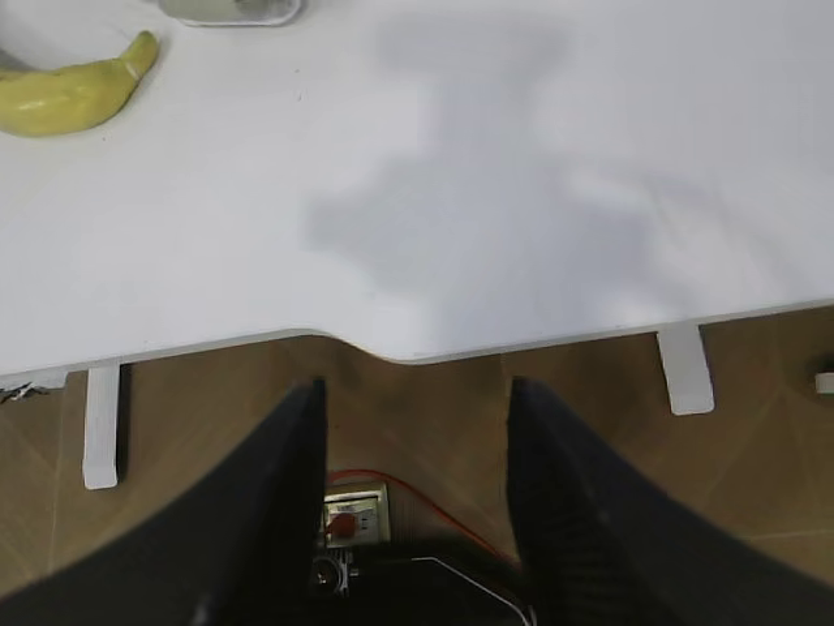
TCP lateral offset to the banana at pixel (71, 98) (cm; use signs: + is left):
+18.3
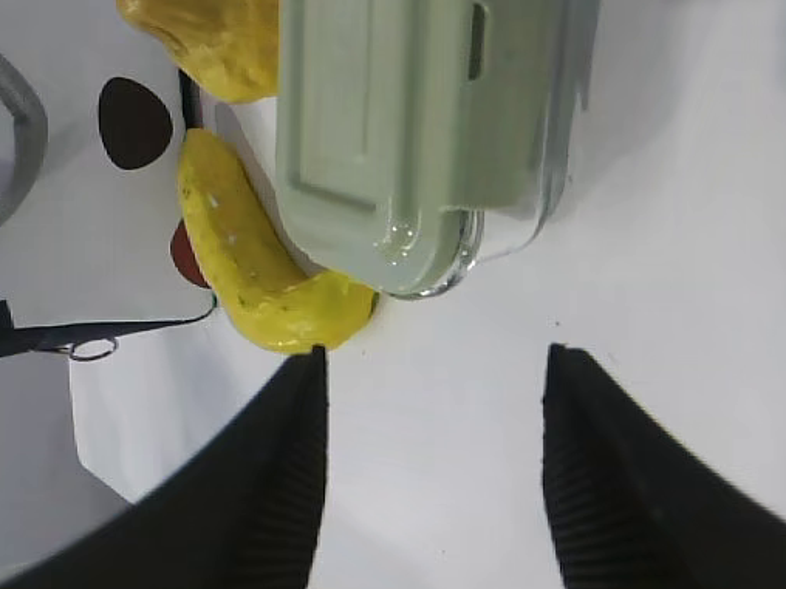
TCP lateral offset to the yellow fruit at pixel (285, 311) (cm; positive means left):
+5.9
